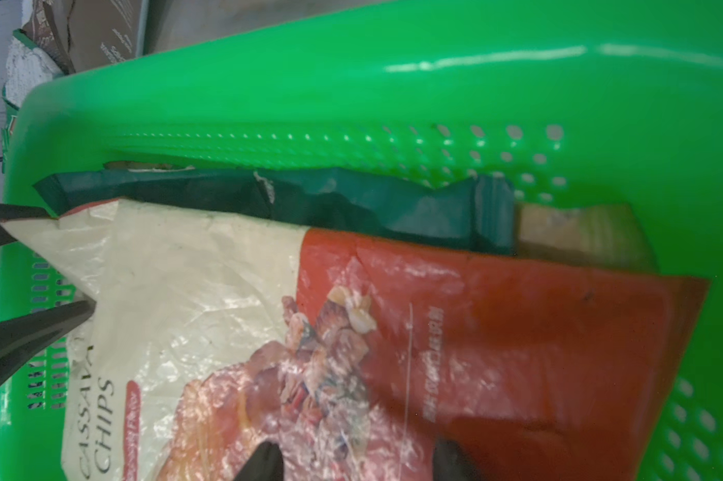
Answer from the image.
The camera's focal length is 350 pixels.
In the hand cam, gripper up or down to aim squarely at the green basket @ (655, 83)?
Up, in the image.
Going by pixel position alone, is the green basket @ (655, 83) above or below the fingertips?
The green basket @ (655, 83) appears above the fingertips in the image.
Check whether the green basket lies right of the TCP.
yep
